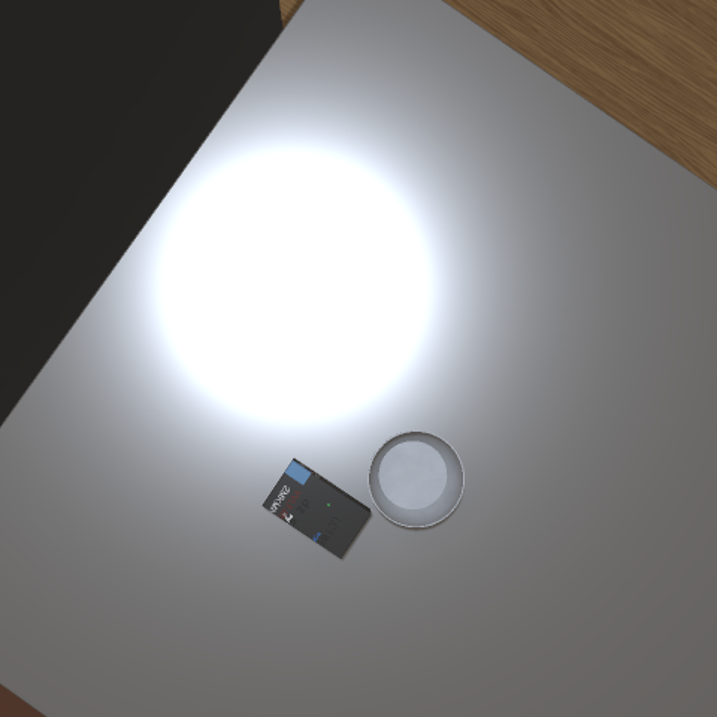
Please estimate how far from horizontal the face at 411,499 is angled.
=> Approx. 0 deg.
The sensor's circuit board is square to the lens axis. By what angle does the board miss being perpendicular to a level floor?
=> Approx. 88 deg.
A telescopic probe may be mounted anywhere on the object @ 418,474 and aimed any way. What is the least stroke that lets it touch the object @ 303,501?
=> Approx. 0.9 centimetres.
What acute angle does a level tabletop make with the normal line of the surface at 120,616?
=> Approx. 90 deg.
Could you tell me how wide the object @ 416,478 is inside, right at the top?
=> Approx. 9.5 centimetres.
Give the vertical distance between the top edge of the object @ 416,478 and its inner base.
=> Approx. 3.4 centimetres.
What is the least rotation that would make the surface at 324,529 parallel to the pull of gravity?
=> Approx. 90 deg.
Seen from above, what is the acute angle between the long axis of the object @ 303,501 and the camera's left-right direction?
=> Approx. 34 deg.
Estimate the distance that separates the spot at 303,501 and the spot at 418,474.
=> Approx. 12.5 centimetres.
